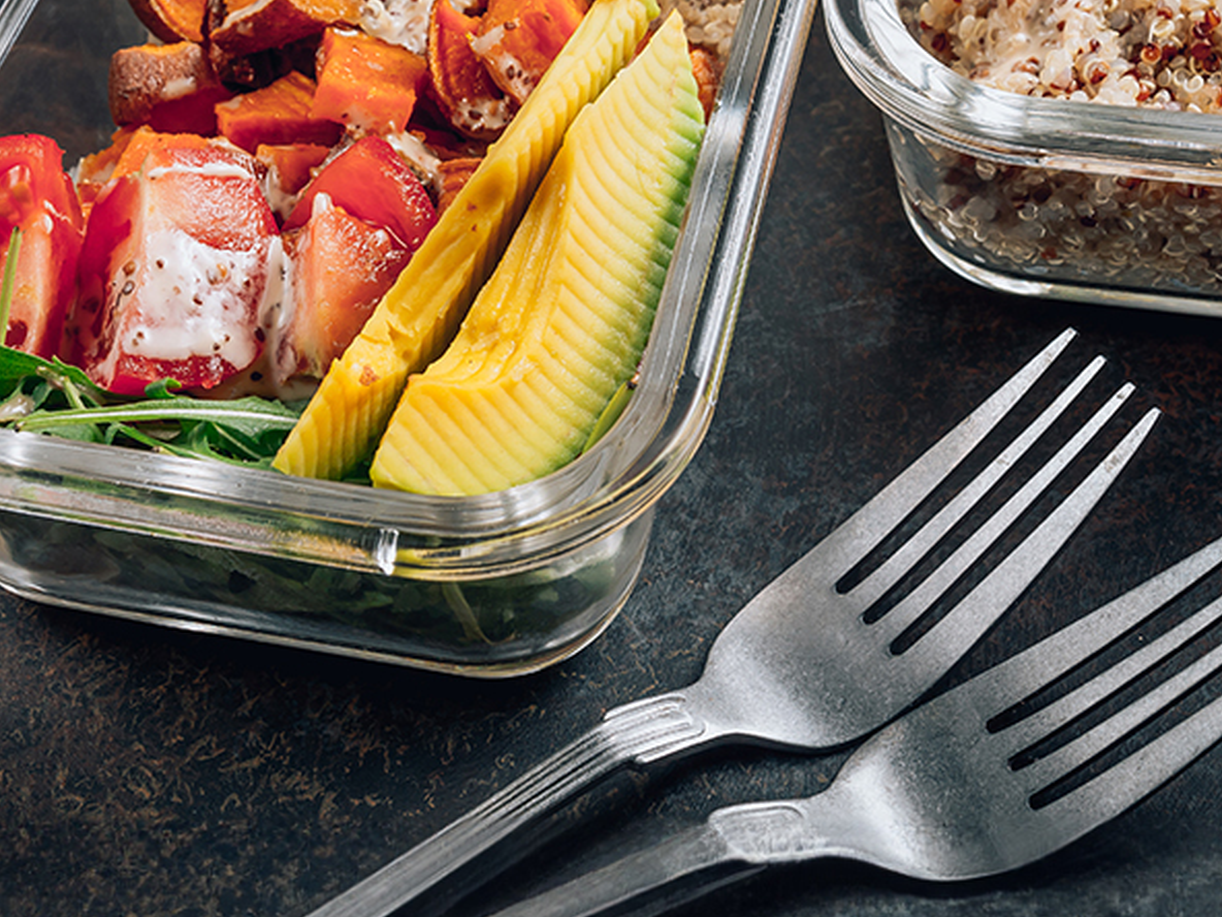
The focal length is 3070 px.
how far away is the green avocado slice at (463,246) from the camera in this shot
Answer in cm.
46.1cm
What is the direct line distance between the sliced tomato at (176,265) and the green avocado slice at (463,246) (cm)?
4.5cm
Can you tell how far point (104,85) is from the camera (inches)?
21.0in
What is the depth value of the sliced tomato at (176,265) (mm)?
467mm
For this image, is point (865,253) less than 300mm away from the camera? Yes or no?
No
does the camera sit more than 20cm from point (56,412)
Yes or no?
Yes
